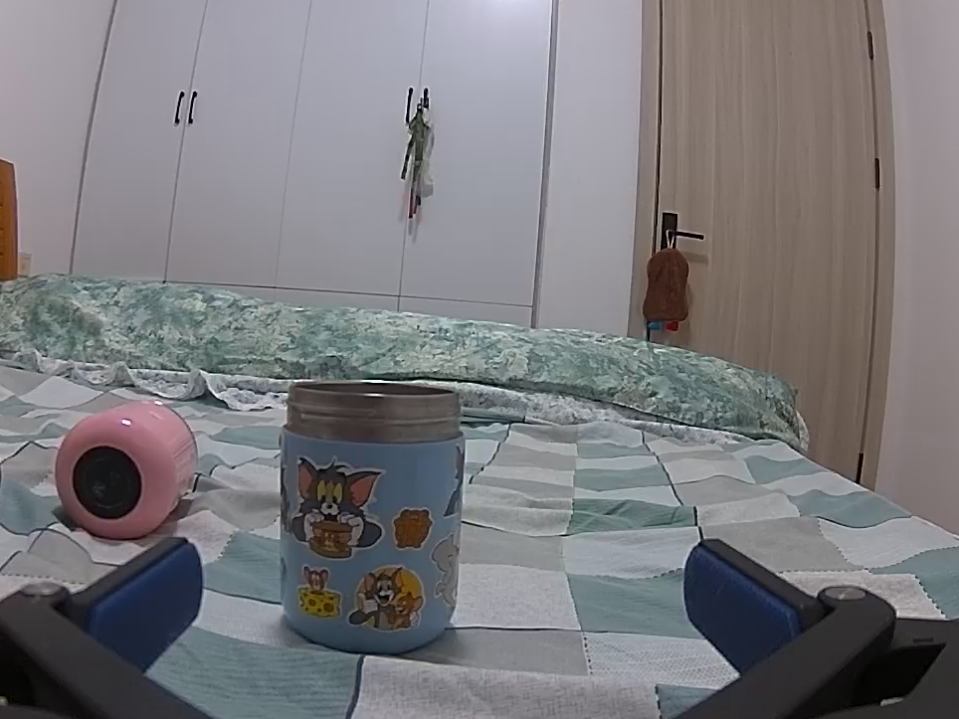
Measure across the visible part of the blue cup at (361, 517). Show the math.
Actual size: about 7.7 cm
Endpoints: (281, 517), (461, 517)
Size in pixels = 461 - 281 = 180 px
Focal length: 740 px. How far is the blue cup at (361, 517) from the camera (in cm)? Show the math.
Distance = focal length * actual size / size in pixels = 740 * 7.7 / 180 = 31.7 cm
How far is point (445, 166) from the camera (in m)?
2.36
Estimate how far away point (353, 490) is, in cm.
29.1
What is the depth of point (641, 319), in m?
2.30
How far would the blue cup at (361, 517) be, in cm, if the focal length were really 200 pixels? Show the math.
Distance = focal length * actual size / size in pixels = 200 * 7.7 / 180 = 8.6 cm
